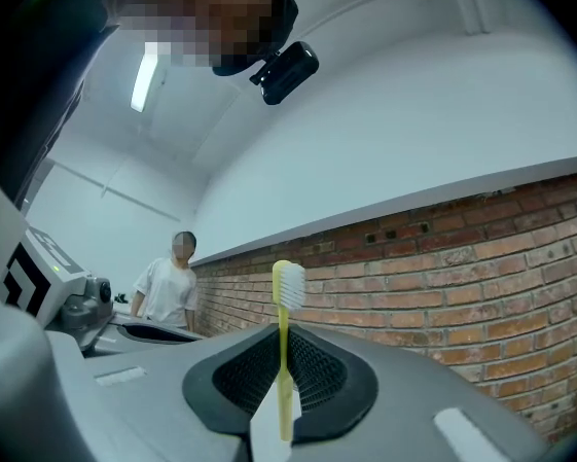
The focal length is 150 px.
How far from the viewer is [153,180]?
6.295ft

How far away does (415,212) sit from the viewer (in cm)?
46.2

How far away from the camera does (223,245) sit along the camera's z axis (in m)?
1.056

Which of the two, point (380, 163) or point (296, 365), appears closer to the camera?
point (296, 365)

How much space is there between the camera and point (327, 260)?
627 millimetres

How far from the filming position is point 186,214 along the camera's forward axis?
2212 mm

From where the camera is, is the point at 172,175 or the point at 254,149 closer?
the point at 254,149

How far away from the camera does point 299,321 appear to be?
58.7cm

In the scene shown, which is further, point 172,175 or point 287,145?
point 172,175

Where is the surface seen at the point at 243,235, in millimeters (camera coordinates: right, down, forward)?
(-271, 23, 910)

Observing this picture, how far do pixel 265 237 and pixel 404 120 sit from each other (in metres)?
0.787

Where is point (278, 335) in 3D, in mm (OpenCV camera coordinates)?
(-7, 72, 93)

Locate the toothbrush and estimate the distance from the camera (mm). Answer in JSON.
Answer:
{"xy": [285, 359], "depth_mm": 91}

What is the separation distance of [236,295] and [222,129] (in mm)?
2101

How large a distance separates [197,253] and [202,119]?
1751 millimetres

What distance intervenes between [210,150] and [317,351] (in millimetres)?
2760

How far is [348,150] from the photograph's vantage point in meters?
0.601

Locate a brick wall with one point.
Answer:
(491, 287)

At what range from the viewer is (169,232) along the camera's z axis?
1945 millimetres
